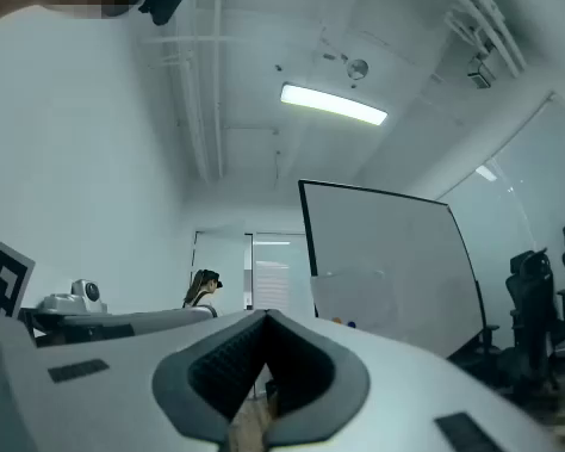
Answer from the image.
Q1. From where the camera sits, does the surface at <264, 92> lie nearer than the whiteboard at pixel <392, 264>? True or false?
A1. false

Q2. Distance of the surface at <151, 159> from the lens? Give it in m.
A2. It's 1.725m away.

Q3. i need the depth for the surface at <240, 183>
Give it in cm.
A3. Looks like 344.1cm.

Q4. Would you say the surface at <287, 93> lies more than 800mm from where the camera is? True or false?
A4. true

